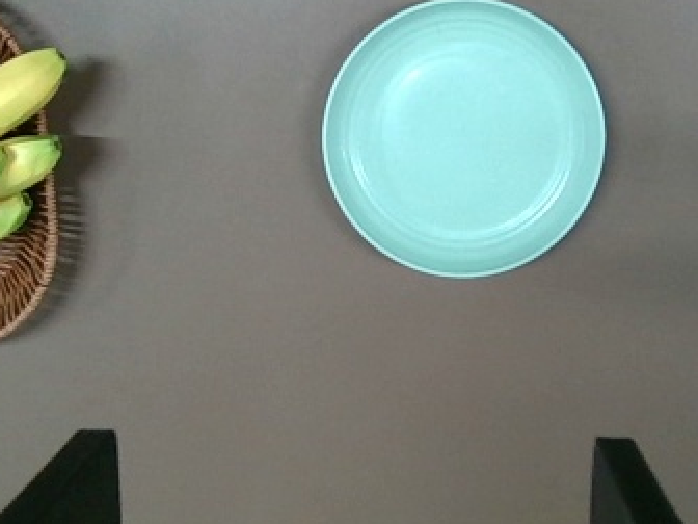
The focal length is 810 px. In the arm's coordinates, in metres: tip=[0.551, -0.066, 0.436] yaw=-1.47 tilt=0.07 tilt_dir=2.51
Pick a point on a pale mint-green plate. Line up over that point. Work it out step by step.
Pale mint-green plate: at (464, 123)
Where the gripper would land: (421, 181)
Error right in the image ≈ 0.032 m
Error up in the image ≈ 0.043 m
Image right, in the arm's axes = (cos(yaw), sin(yaw)) = (cos(-1.47), sin(-1.47)) = (0.101, -0.995)
Image up, in the arm's axes = (-sin(yaw), cos(yaw)) = (0.995, 0.101)
Move = error right × image right + error up × image up = 0.032 × (0.101, -0.995) + 0.043 × (0.995, 0.101) = (0.046, -0.027) m
Goal = tip + move = (0.551, -0.066) + (0.046, -0.027) = (0.597, -0.093) m
Length of the move = √(0.046² + (-0.027)²) = 0.053 m
Lined up to begin with (within 0.02 m)? 0.053 ≥ 0.02, so no
